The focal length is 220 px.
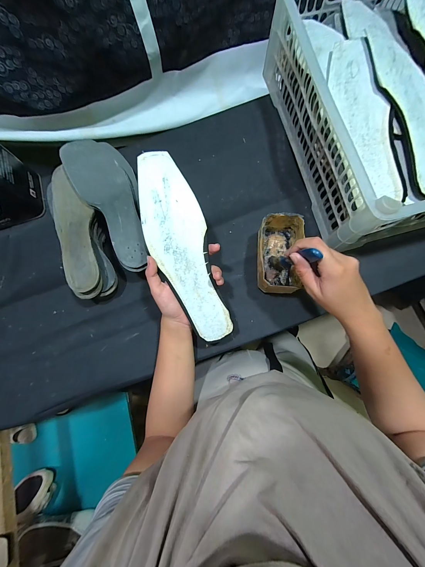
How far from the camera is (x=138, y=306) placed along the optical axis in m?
0.420

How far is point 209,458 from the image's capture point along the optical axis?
201 mm

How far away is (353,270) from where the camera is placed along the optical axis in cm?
25.4

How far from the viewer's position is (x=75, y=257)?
36.8 centimetres

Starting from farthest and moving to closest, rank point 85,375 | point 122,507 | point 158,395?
point 85,375, point 158,395, point 122,507

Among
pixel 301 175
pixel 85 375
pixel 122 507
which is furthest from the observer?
pixel 301 175

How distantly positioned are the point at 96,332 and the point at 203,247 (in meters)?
0.266

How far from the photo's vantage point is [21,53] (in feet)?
1.402

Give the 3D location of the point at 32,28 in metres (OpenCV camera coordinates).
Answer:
(-0.321, -0.453, 0.395)

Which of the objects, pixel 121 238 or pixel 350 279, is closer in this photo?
pixel 350 279

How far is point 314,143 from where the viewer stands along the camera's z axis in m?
0.383

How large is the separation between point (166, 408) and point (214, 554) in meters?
0.217

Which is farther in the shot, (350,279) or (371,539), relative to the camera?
(350,279)

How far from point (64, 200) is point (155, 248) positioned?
0.771 ft

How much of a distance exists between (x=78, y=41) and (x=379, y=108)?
52.4 centimetres

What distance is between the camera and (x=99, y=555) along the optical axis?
162 millimetres

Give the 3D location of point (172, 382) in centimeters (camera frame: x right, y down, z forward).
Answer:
(-6.2, 15.6, 34.9)

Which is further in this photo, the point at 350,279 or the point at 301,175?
the point at 301,175

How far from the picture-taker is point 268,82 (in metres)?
0.478

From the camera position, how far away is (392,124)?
0.319m

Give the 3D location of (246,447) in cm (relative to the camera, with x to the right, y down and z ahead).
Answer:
(3.2, 15.4, 20.8)

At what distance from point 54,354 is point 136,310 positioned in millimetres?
168

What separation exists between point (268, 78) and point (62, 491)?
1.143 meters
